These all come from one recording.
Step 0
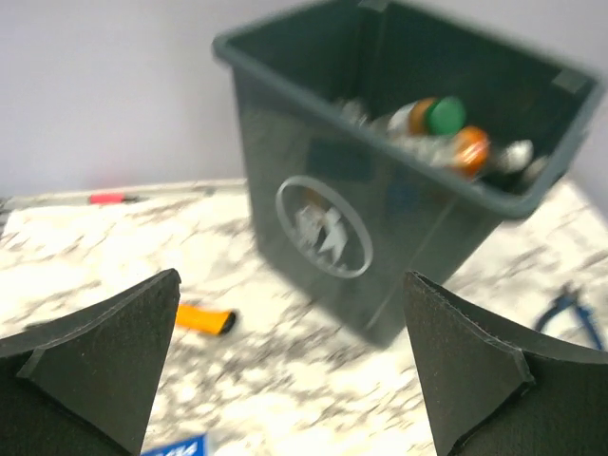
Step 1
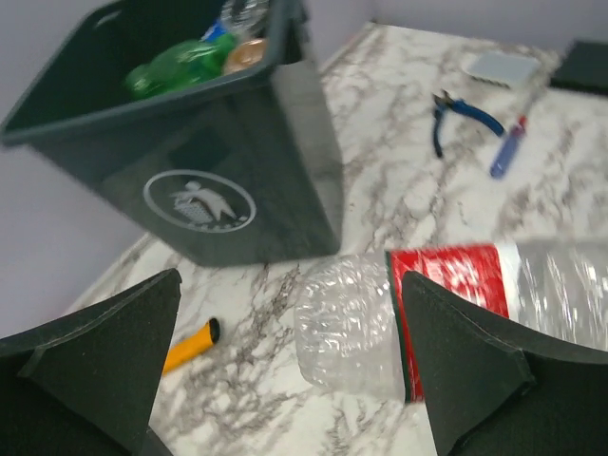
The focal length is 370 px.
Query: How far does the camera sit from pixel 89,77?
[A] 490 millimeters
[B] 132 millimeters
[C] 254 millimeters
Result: [A] 490 millimeters
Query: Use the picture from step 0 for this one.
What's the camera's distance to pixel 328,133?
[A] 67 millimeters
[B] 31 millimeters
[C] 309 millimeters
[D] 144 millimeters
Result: [C] 309 millimeters
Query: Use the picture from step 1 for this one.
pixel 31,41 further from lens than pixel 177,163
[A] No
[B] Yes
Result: [B] Yes
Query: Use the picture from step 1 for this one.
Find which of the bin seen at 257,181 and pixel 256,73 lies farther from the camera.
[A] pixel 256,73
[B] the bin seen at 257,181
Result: [B] the bin seen at 257,181
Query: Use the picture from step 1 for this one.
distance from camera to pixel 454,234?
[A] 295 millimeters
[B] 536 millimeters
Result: [B] 536 millimeters
